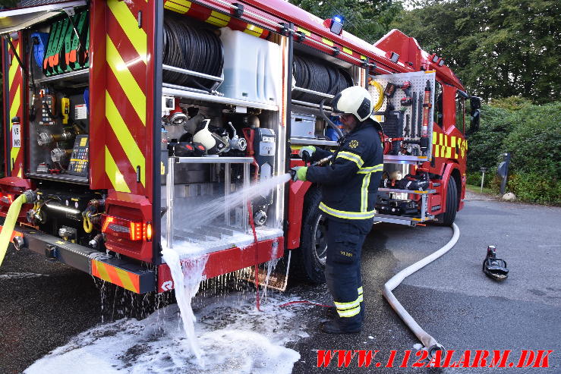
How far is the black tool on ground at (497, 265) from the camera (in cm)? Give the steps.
Opposite edges: (487, 247), (507, 277)
True size ~ 38.9 cm
Size in pixels = sqrt((507 - 487)**2 + (277 - 247)**2) = 36 px
Focal length ~ 440 px
Depth = focal length * true size / size in pixels = 440 * 38.9 / 36 = 475.4 cm
